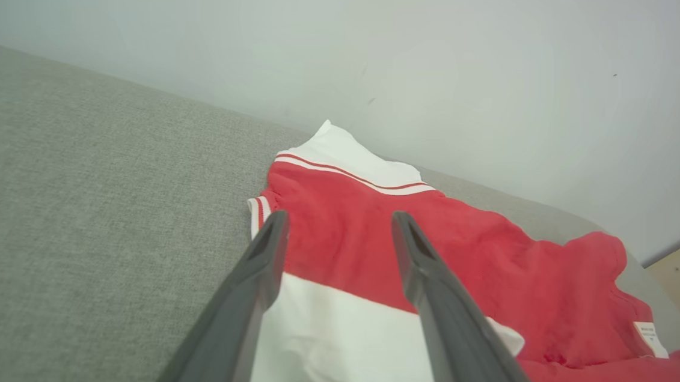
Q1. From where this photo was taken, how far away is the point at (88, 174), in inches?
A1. Roughly 6.1 in.

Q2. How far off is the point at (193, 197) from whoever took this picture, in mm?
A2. Roughly 172 mm.

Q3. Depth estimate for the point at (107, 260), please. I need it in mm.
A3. Roughly 125 mm.

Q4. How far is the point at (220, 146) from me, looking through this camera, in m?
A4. Roughly 0.225 m.

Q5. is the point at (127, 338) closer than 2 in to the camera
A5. No.

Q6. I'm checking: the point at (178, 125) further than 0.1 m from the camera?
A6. Yes.

